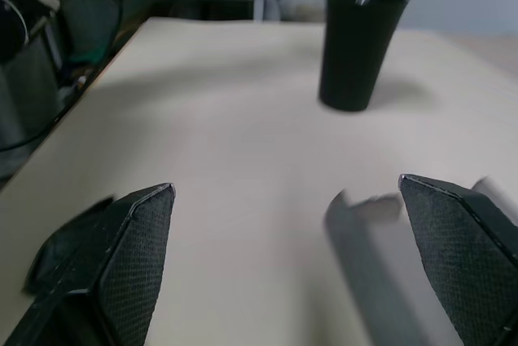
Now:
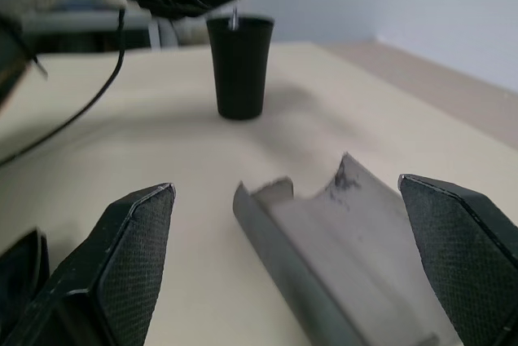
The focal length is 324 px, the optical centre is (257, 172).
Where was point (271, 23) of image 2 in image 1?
[404, 1]
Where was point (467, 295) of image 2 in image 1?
on the gripper
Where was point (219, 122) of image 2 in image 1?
[316, 110]
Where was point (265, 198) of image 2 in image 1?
[364, 214]
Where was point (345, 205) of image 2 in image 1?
hidden
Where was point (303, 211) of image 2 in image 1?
[409, 239]
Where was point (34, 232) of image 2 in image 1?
[109, 202]
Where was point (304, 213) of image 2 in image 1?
[410, 241]
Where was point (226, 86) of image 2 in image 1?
[332, 70]
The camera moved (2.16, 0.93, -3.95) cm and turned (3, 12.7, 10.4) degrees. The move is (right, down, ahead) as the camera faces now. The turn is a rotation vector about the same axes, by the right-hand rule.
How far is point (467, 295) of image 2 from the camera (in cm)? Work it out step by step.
Match in image 1: it moves with the camera, so can't triangulate
Depth by eye ≈ 6.9 cm
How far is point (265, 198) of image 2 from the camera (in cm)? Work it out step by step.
Match in image 1: (364, 214)
Lens distortion: small
Corrected for the turn = (364, 214) rotated by (-3, -12.7, -10.4) degrees = (296, 216)
Shift in x = 296 - 265 = 31 px
Pixels from centre = 296 - 257 = 39 px
Depth = (focal length × move right - pixels from centre × move ahead) / shift = (324 × 2.16 - 39 × (-3.95)) / 31 = (699.84 - (-154.05)) / 31 = 853.89 / 31 = 27.5 cm
